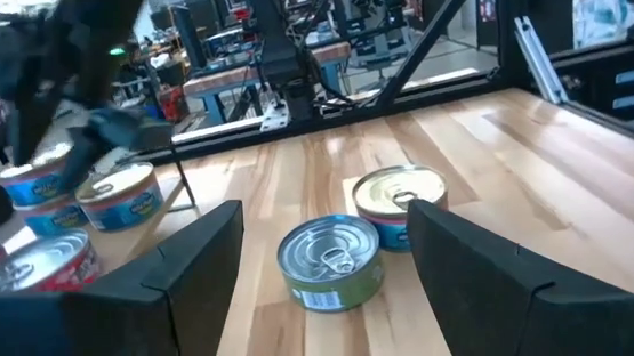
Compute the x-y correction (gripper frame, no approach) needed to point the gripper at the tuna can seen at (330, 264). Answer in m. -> Right by 0.016 m / down by 0.122 m
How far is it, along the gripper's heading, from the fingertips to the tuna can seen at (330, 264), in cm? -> About 14.3 cm
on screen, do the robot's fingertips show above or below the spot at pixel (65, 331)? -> Above
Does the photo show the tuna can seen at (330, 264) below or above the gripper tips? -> Below
